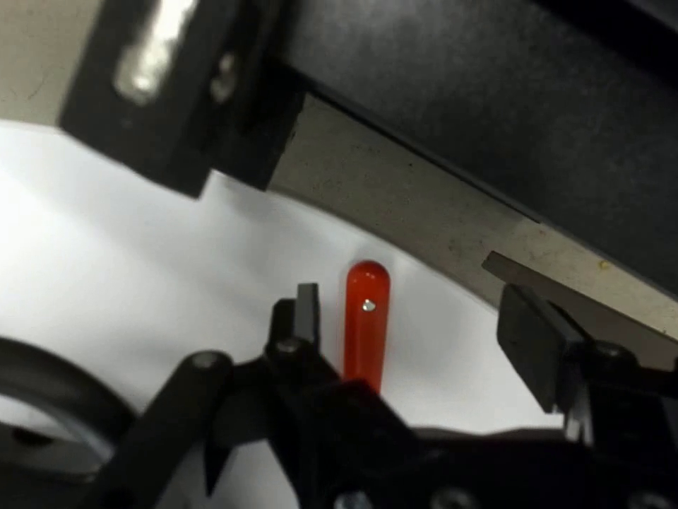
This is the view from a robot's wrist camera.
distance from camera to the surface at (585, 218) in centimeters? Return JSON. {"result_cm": 12.1}
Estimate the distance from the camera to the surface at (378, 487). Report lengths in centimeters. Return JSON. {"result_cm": 8.0}
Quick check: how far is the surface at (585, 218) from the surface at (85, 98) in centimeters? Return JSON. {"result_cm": 10.5}
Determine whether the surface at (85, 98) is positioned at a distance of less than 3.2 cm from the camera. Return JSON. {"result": false}
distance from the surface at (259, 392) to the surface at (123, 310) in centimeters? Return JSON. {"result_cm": 12.2}
